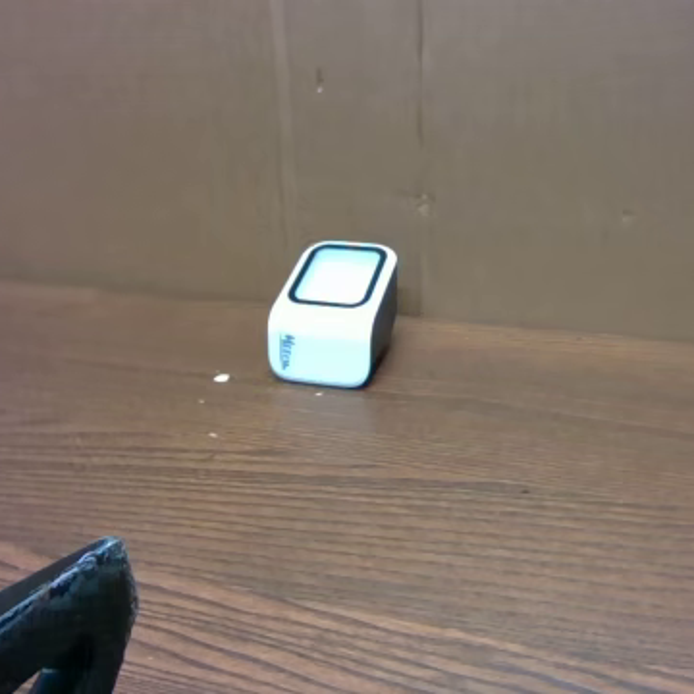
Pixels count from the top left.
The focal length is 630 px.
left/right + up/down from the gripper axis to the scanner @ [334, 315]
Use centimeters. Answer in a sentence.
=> The in-plane displacement from the gripper axis to the scanner @ [334, 315] amounts to 8.2 cm to the left and 11.8 cm down.
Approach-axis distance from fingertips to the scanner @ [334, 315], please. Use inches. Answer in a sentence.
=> Counting only the direction the gripper points, the scanner @ [334, 315] is ahead of the jaw tips by 15.7 in.
